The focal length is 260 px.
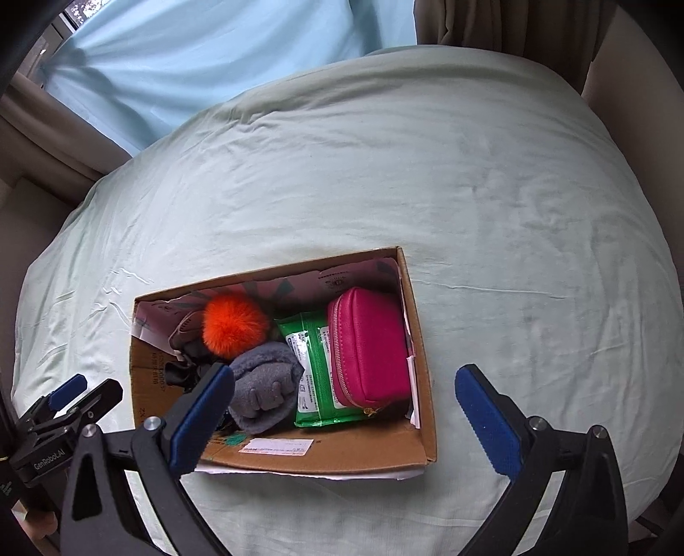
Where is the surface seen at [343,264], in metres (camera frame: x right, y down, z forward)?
(0.001, -0.022, 0.212)

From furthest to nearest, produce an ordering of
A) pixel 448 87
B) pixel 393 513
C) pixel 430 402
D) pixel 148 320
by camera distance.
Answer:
1. pixel 448 87
2. pixel 148 320
3. pixel 393 513
4. pixel 430 402

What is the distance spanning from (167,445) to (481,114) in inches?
21.00

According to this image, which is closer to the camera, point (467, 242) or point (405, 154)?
point (467, 242)

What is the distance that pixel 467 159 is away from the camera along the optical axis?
31.0cm

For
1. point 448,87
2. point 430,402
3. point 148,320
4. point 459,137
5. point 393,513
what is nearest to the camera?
point 430,402

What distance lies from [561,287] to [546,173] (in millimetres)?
183

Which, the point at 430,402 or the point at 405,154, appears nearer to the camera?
the point at 430,402

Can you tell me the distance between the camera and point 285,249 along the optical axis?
332mm

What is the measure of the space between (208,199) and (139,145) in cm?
84.1

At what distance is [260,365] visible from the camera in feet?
0.743

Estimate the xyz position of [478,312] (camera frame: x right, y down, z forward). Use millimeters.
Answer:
(148, 22, 257)

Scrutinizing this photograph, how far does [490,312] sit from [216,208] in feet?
1.411

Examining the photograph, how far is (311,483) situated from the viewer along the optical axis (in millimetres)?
238

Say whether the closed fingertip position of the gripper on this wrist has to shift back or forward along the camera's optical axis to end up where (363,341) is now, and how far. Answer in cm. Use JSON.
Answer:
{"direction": "forward", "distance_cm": 7.4}

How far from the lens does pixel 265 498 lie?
241 millimetres

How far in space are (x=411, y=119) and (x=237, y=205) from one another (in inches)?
12.51

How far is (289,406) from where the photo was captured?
0.744 ft

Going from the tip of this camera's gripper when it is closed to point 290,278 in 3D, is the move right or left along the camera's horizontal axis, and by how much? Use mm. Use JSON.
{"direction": "left", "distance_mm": 44}

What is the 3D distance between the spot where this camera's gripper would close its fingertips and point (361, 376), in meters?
0.072

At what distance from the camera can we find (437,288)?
275mm

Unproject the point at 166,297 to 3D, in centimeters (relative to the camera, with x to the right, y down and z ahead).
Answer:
(-19.4, 0.5, 24.6)

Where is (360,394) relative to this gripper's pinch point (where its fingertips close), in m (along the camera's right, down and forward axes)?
(0.013, 0.042, 0.061)

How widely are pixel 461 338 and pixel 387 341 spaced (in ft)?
0.325

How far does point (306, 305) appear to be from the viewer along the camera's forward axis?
0.881ft

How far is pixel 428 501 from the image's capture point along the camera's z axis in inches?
8.06

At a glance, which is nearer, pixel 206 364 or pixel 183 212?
pixel 206 364
